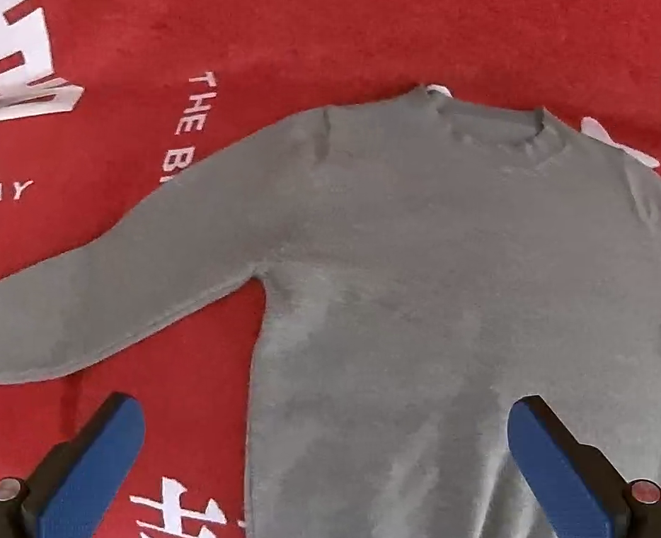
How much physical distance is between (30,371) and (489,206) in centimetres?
46.9

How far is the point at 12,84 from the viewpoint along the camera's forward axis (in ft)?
1.31

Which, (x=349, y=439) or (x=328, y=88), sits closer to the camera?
(x=349, y=439)

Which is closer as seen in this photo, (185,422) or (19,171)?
(185,422)

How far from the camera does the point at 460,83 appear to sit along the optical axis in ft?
1.34

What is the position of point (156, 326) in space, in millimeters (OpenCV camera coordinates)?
(-152, 50, 356)

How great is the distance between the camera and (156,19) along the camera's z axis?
13.78 inches

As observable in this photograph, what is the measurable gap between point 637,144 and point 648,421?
32.6 cm

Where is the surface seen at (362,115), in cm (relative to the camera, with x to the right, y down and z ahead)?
(3.3, -15.2, 41.4)

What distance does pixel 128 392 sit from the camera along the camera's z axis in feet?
1.14

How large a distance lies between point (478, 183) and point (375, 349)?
186mm

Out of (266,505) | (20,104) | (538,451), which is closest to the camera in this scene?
(538,451)

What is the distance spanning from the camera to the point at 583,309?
34.6 cm

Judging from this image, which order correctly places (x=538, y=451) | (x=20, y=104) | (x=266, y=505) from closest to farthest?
(x=538, y=451)
(x=266, y=505)
(x=20, y=104)

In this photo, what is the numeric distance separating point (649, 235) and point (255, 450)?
43.9 cm

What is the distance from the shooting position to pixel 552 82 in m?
0.38

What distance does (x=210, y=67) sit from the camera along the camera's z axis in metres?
0.42

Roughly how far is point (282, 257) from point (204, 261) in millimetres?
70

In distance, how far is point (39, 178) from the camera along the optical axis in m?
0.42

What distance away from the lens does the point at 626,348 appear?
0.33 m

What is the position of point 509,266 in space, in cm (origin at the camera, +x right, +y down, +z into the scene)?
(15.8, -0.2, 36.1)

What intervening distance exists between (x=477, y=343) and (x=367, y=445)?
12.0cm
